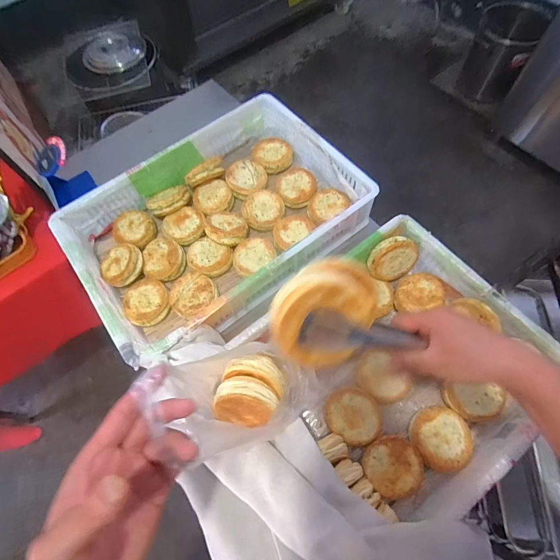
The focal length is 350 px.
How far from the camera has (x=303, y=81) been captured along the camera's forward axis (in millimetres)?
2309

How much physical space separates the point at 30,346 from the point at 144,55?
147.5 centimetres

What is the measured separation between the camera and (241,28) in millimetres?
2217

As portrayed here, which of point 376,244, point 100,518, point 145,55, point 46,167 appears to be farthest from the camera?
point 145,55

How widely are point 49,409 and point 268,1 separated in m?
2.60

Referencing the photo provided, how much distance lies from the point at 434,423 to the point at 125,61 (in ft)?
6.74

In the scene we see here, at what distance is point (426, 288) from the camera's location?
27.62 inches

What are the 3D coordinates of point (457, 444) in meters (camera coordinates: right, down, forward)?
(0.300, 0.279, 0.585)

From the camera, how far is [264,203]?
81.9cm

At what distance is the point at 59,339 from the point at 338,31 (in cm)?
253.4

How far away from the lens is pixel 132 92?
5.921 feet

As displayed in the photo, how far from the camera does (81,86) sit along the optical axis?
5.700 ft

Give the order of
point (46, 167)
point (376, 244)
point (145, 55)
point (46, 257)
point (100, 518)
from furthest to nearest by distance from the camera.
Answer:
1. point (145, 55)
2. point (46, 257)
3. point (46, 167)
4. point (376, 244)
5. point (100, 518)

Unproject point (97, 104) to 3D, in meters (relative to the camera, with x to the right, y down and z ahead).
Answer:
(-0.948, -0.912, 1.802)

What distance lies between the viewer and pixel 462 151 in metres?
1.86

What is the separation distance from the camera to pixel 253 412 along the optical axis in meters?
0.49

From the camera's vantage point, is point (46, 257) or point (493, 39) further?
point (493, 39)

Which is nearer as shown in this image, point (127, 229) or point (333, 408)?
point (333, 408)

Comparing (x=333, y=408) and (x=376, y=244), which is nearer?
(x=333, y=408)

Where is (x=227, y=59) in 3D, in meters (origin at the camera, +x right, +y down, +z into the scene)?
(-0.362, -1.517, 2.387)

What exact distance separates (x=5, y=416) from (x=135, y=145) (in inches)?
46.46

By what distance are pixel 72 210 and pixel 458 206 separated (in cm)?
181.1

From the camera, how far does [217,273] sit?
0.76 meters
